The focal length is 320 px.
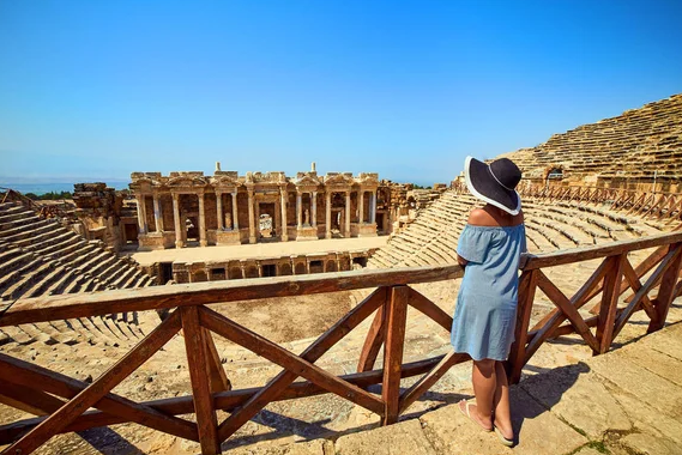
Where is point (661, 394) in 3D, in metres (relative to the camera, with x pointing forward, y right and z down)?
(2.56, 2.60, 1.36)

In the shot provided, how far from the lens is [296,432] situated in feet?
7.90

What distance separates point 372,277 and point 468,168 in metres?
0.97

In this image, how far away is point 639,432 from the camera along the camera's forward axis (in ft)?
7.13

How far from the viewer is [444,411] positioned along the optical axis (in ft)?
7.71

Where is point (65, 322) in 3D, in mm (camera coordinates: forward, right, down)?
(8875, -7440, 2580)

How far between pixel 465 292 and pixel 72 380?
2392 mm

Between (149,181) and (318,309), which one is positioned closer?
(318,309)

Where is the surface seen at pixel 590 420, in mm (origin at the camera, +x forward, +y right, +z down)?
(2271, 1788, 1388)

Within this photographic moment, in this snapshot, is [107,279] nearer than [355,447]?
No

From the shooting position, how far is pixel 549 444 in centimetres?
207

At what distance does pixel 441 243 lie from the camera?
55.3 ft

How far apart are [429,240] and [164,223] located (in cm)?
1899

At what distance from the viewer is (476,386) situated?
219 cm

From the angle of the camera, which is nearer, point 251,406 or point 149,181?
point 251,406

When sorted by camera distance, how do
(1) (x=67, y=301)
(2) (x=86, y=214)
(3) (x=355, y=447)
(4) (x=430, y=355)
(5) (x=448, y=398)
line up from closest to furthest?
1. (1) (x=67, y=301)
2. (3) (x=355, y=447)
3. (5) (x=448, y=398)
4. (4) (x=430, y=355)
5. (2) (x=86, y=214)

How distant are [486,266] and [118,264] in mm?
19293

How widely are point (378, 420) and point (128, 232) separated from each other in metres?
29.4

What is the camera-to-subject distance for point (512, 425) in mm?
2231

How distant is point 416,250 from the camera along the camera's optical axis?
1808cm

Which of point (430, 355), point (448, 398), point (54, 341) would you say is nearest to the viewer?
point (448, 398)

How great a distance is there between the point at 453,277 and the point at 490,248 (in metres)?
0.34

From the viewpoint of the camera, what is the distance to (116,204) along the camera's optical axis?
24.9 meters
